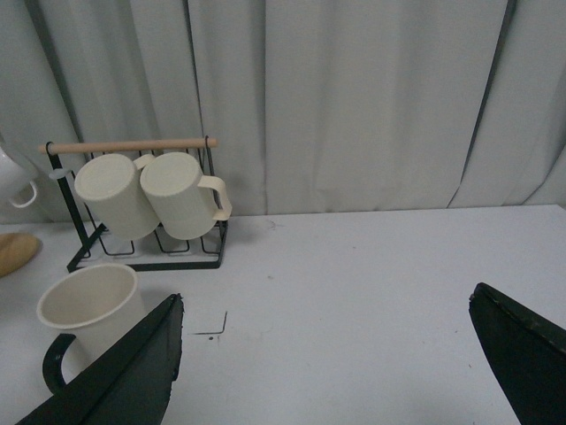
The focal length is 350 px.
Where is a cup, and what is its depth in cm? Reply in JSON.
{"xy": [175, 186], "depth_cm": 42.6}
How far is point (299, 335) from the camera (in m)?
0.415
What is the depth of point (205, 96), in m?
0.505
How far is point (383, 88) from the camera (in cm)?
51.1
